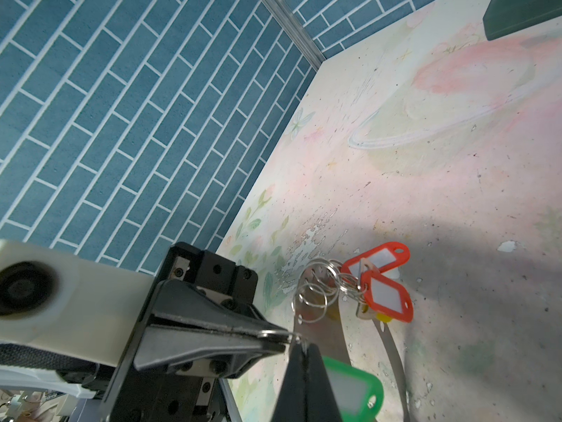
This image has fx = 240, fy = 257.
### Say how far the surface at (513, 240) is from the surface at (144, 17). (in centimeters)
75.1

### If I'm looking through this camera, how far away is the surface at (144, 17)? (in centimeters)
56.9

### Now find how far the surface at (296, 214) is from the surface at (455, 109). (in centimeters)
27.3

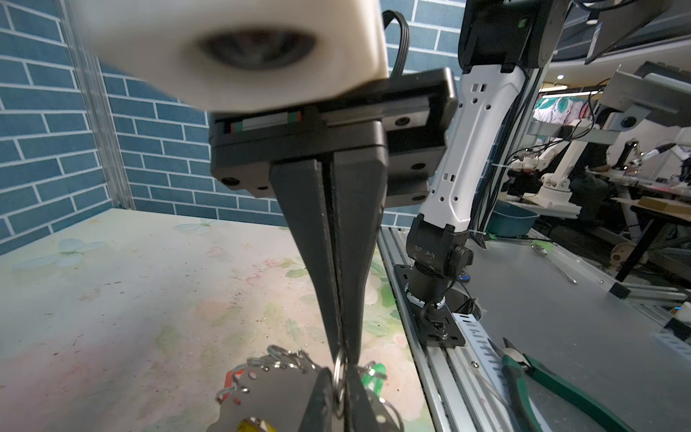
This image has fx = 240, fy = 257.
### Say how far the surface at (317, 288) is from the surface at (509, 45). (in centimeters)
34.2

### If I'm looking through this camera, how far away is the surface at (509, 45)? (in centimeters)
27.0

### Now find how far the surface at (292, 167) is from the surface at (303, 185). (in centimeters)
0.7

